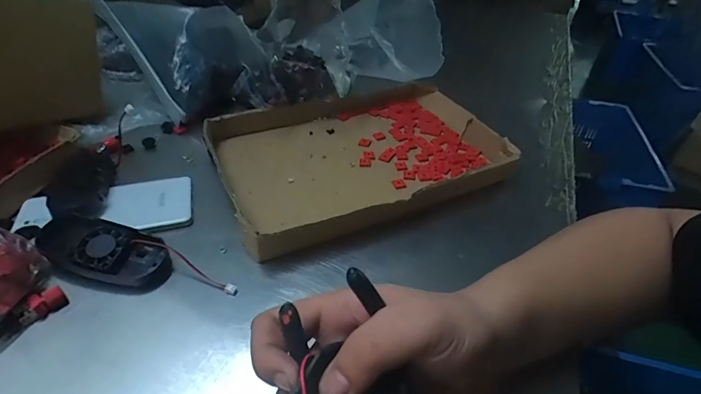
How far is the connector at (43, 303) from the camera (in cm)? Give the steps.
Endpoints: (18, 319), (68, 299)
Actual size ~ 4.2 cm
Size in the image = sqrt((68 - 18)**2 + (319 - 299)**2) = 54 px
Focal length ~ 400 px
Depth = focal length * actual size / size in the image = 400 * 4.2 / 54 = 31.1 cm
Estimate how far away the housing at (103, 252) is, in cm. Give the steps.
Endpoints: (37, 235), (171, 270)
Actual size ~ 12.3 cm
Size in the image = sqrt((171 - 37)**2 + (270 - 235)**2) = 138 px
Depth = focal length * actual size / size in the image = 400 * 12.3 / 138 = 35.7 cm
